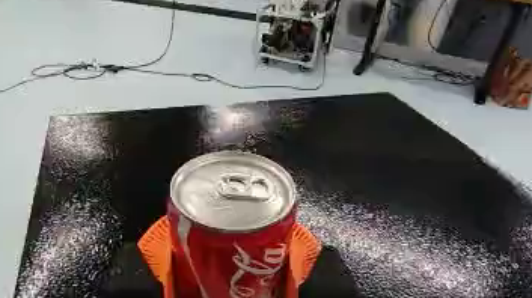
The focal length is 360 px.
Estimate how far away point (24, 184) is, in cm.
150.2
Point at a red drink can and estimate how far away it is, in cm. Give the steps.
Location: (243, 282)
Edge pixels: (174, 258), (287, 258)
Size in the image = 287 - 174 = 113 px
Real size ~ 5.2 cm
Distance from the camera = focal length * real size / size in the image = 360 * 5.2 / 113 = 16.6 cm
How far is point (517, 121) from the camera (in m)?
2.434
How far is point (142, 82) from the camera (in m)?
2.434
